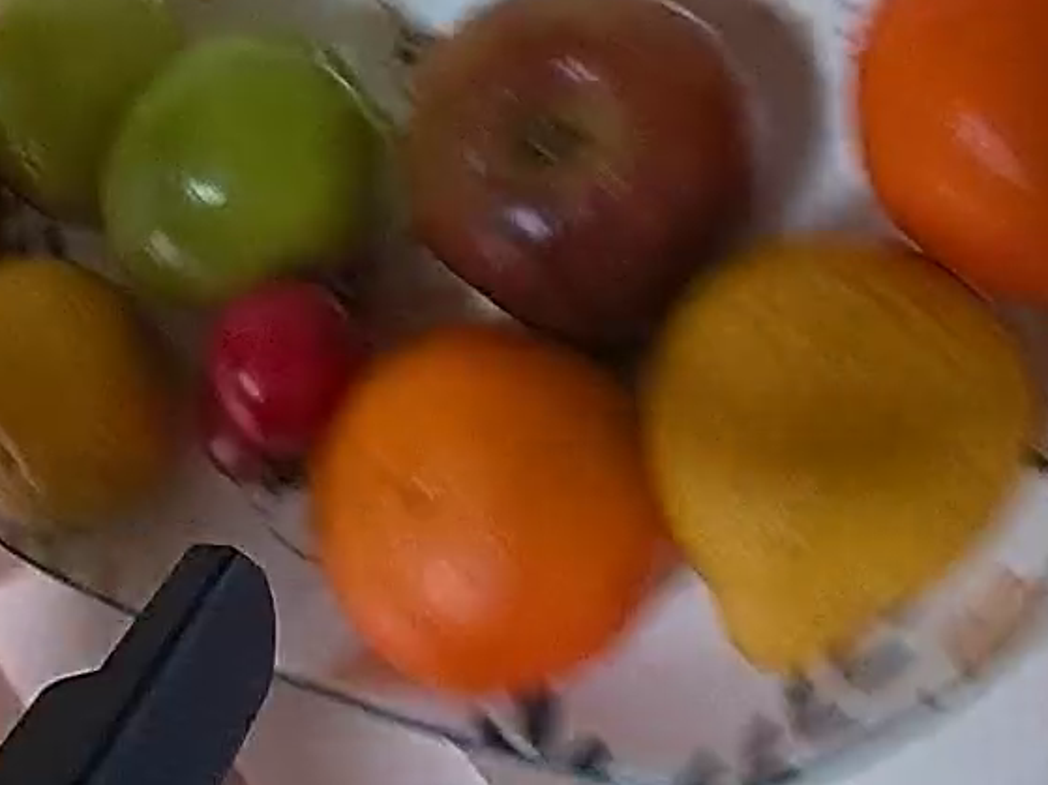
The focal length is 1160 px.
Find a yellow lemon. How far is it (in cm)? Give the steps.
Position in the image: (837, 435)
Edge pixels: (671, 533), (1001, 318)
Size in the image = sqrt((1001 - 671)^2 + (533 - 318)^2) = 394 px
Physical size ≈ 5.9 cm
Distance from the camera = focal length * physical size / size in the image = 1160 * 5.9 / 394 = 17.4 cm
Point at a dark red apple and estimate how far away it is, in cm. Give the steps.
Position in the image: (583, 163)
Edge pixels: (461, 280), (700, 15)
Size in the image = sqrt((700 - 461)^2 + (280 - 15)^2) = 357 px
Physical size ≈ 5.9 cm
Distance from the camera = focal length * physical size / size in the image = 1160 * 5.9 / 357 = 19.2 cm
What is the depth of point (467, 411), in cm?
18.1
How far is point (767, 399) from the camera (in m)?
0.163
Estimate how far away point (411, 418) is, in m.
0.183
